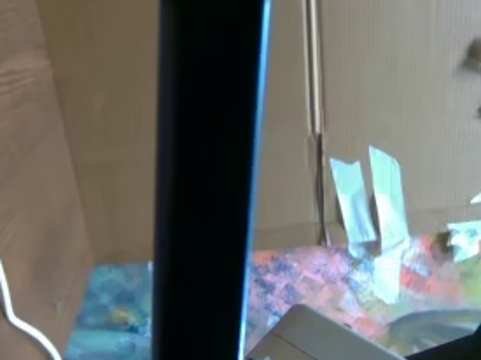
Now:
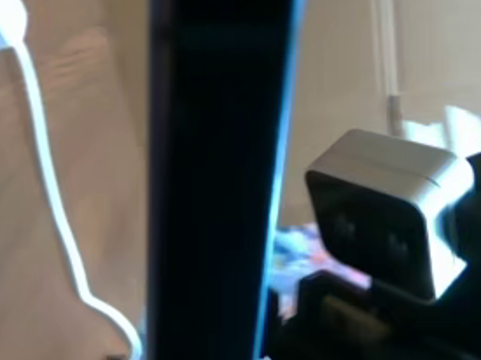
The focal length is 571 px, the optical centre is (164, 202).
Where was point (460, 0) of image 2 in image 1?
[381, 49]
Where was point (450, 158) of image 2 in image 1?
moved
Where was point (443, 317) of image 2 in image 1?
moved
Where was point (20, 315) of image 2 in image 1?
out of view
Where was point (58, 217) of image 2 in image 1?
out of view
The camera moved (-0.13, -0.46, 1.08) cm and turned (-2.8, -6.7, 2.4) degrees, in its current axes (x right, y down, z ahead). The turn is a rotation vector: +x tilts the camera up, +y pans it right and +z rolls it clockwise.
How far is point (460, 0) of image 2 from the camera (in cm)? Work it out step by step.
Match in image 1: (381, 49)
Lens distortion: small
Without the rotation = (381, 49) rotated by (2.8, 6.7, -2.4) degrees = (458, -2)
Parallax in x = 458 - 460 = -2 px, too small to triangulate
Estimated depth ~ 85.2 cm
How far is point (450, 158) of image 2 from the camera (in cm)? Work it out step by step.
Match in image 1: it moved, so can't triangulate
Estimated depth ~ 15.5 cm
